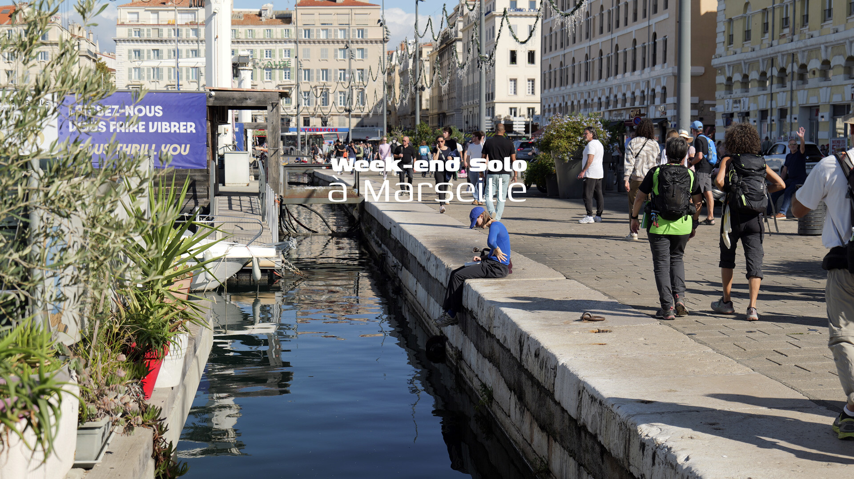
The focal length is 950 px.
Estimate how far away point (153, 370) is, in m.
6.33
